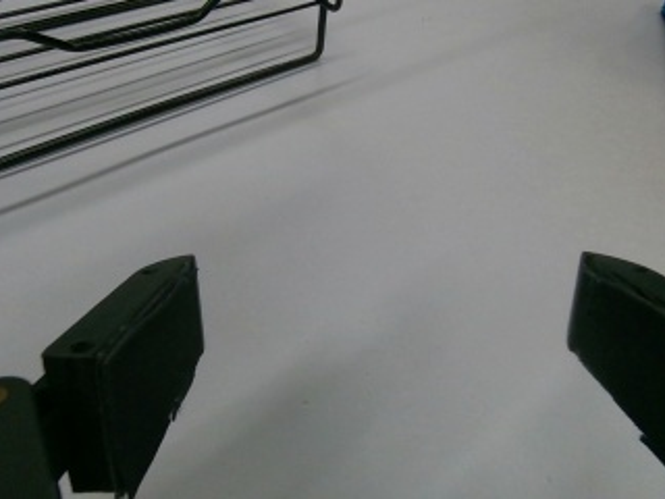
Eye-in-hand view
### Find which of the surface at x=516, y=335 and the surface at x=9, y=115 lies farther from the camera.
surface at x=9, y=115

### Give me the depth of the surface at x=107, y=277. Use centimeters. Digits only.
16.0

### farther from camera: the surface at x=661, y=398 or the surface at x=568, y=454?
surface at x=568, y=454

### Depth estimate for the surface at x=362, y=163, please. Use centimeters. Digits only.
20.4

### For this image, determine the depth of the surface at x=535, y=364. Use centimeters. Digits only.
14.8

